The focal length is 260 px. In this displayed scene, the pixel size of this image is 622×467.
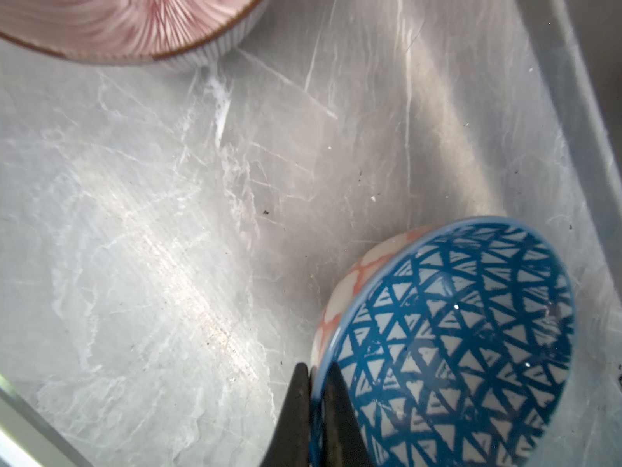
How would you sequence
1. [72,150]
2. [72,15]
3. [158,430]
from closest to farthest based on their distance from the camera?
[72,15] < [72,150] < [158,430]

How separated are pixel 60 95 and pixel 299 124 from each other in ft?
0.36

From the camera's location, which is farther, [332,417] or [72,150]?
[72,150]

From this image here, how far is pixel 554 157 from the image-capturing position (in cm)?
16.5

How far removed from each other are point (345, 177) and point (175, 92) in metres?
0.09

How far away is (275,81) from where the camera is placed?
0.13 meters

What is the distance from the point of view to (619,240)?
0.18 meters

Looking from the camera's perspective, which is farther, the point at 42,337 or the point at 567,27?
the point at 567,27

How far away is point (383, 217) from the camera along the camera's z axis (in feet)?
0.50

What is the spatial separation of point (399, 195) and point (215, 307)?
119mm

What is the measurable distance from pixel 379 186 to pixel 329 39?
0.08m

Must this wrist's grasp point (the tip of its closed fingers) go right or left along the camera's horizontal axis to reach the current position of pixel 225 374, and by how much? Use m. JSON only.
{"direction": "left", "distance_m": 0.051}

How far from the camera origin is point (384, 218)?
15.2 cm

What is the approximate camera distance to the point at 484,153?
157mm

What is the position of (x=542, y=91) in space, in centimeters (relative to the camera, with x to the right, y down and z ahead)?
(14.6, -8.3, 15.8)

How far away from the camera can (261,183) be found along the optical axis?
5.49 inches

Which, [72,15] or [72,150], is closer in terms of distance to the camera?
[72,15]

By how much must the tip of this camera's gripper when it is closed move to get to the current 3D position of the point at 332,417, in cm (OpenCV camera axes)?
(0.2, -0.3, -2.6)

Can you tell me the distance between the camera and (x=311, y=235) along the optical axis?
0.15m

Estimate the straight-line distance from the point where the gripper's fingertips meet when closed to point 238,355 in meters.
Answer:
0.07

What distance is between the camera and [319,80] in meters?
0.14

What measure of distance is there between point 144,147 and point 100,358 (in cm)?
10.3

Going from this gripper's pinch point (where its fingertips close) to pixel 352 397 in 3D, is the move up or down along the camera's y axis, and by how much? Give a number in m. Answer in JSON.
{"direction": "down", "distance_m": 0.022}

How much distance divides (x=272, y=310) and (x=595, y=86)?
0.25 meters

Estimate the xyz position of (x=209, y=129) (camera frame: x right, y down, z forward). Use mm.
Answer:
(-51, -49, 132)

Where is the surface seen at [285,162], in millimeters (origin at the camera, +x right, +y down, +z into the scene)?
(-14, -36, 140)

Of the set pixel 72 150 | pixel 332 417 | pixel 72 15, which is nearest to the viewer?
pixel 332 417
